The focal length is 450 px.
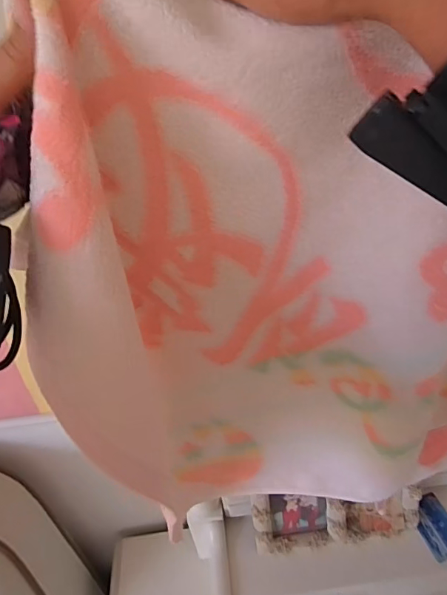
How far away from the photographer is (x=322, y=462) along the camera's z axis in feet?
1.64

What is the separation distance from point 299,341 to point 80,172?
0.784 ft

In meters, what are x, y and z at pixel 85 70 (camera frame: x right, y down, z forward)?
(-0.077, -0.128, 0.251)

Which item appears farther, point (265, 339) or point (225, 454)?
point (225, 454)

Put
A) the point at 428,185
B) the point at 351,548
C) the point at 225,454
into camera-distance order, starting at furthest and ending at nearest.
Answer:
the point at 351,548 > the point at 225,454 > the point at 428,185

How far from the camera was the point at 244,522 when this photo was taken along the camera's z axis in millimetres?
661

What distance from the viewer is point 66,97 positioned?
0.23 m

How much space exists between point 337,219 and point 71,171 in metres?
0.19

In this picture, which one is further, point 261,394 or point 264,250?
point 261,394

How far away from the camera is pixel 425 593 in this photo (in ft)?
2.28

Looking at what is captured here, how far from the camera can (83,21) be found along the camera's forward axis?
23.8cm

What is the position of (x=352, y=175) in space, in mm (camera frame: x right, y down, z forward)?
(90, -86, 310)

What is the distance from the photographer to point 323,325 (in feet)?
1.26

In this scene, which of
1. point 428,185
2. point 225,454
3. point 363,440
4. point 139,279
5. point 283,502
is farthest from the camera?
point 283,502

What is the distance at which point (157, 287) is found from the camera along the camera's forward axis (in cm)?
35.1

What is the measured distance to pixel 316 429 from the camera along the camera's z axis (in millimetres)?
472

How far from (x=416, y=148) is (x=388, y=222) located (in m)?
0.09

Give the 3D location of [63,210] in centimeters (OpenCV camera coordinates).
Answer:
(-8.9, -4.9, 25.0)

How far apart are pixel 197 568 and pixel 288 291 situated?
0.55m

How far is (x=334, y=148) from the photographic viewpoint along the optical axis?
29.8 centimetres

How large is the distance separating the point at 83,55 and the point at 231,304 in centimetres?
20.5

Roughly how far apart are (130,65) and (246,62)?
2.58 inches

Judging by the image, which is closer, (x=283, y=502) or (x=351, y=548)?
(x=283, y=502)
